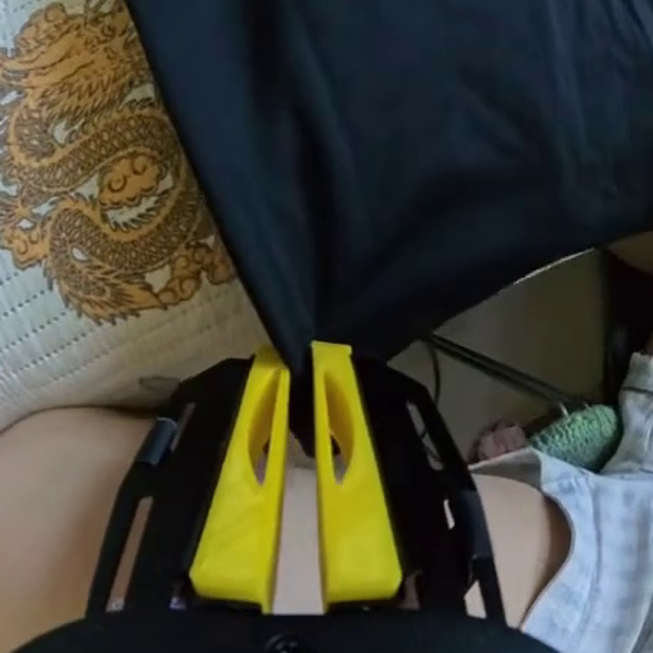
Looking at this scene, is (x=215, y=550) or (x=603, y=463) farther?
(x=603, y=463)

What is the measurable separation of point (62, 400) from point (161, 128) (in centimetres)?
15.6

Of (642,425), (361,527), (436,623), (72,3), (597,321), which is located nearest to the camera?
(436,623)

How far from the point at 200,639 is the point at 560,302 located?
1.129 m

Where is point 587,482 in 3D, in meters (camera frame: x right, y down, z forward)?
(0.195, 0.113, 0.252)

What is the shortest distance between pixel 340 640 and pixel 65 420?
0.677 feet

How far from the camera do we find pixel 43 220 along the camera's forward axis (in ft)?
0.531

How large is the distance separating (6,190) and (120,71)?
81mm

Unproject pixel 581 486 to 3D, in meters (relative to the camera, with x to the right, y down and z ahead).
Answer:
(0.187, 0.114, 0.247)

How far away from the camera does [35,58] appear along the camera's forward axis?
0.142m

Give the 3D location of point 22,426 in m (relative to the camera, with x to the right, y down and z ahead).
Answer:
(-0.172, 0.056, 0.185)

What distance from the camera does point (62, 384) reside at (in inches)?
7.45

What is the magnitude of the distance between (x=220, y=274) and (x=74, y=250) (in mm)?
75

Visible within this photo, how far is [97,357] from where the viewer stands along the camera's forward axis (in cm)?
19.0

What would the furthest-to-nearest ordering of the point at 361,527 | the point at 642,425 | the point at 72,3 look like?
the point at 642,425 > the point at 72,3 > the point at 361,527

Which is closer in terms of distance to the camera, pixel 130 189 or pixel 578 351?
pixel 130 189

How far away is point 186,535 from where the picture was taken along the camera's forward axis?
0.211 feet

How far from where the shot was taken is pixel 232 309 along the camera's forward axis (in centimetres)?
20.6

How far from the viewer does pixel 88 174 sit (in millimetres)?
165

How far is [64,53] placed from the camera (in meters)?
0.147

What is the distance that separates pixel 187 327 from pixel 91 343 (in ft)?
0.170

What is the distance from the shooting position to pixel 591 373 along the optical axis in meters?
1.074

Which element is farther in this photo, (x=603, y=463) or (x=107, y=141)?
(x=603, y=463)
